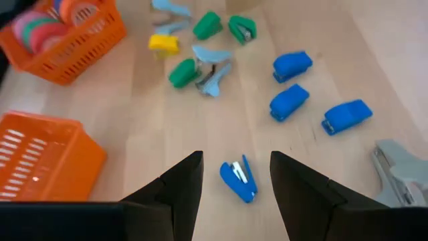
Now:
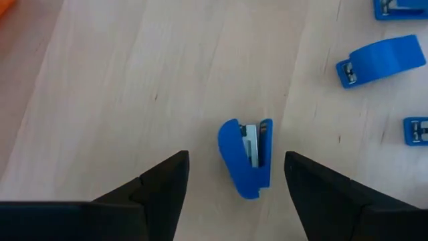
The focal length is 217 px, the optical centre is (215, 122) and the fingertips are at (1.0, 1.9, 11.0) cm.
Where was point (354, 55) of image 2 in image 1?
[272, 106]
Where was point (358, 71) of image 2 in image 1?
[278, 112]
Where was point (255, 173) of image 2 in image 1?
[246, 186]
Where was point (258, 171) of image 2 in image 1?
[248, 184]
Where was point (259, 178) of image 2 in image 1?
[250, 188]
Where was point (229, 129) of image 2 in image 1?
[224, 167]
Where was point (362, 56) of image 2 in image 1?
[277, 104]
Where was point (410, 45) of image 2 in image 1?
[296, 89]
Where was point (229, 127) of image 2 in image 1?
[223, 166]
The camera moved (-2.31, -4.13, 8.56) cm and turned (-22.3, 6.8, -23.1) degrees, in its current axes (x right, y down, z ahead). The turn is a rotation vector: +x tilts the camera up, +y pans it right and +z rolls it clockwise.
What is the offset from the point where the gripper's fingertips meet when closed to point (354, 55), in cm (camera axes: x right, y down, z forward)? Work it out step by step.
In image 1: (272, 106)
Lens distortion: small
Corrected for the turn = (272, 106) rotated by (22.3, -6.8, 23.1) degrees = (269, 39)
Shift in x = 269 − 354 = -85 px
Pixels from centre = 269 − 215 = 54 px
Depth = (focal length × move right − pixels from centre × move ahead) ÷ shift = (217 × (-2.31) − 54 × 8.56) ÷ (-85) = (-501.27 − 462.24) ÷ (-85) = -963.51 ÷ (-85) = 11.3 cm
Right of the camera = (x − centre x) × depth ÷ focal length = (354 − 215) × 11.3 ÷ 217 = 7.2 cm
Down from the camera = (y − centre y) × depth ÷ focal length = (55 − 122) × 11.3 ÷ 217 = -3.5 cm
Offset = (right, down, depth) − fingertips = (7.2, -3.5, 11.3) − (1.0, 1.9, 11.0) = (6.2, -5.4, 0.3) cm
Is that point where the fingertips would close? no
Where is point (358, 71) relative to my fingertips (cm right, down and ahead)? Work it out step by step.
In image 1: (278, 112)
Lens distortion: small
Corrected for the turn = (278, 112) rotated by (22.3, -6.8, 23.1) degrees = (271, 48)
Shift in x = 271 − 358 = -87 px
Pixels from centre = 271 − 215 = 56 px
Depth = (focal length × move right − pixels from centre × move ahead) ÷ shift = (217 × (-2.31) − 56 × 8.56) ÷ (-87) = (-501.27 − 479.36) ÷ (-87) = -980.63 ÷ (-87) = 11.3 cm
Right of the camera = (x − centre x) × depth ÷ focal length = (358 − 215) × 11.3 ÷ 217 = 7.4 cm
Down from the camera = (y − centre y) × depth ÷ focal length = (71 − 122) × 11.3 ÷ 217 = -2.7 cm
Offset = (right, down, depth) − fingertips = (7.4, -2.7, 11.3) − (1.0, 1.9, 11.0) = (6.4, -4.6, 0.3) cm
Is that point where the fingertips would close? no
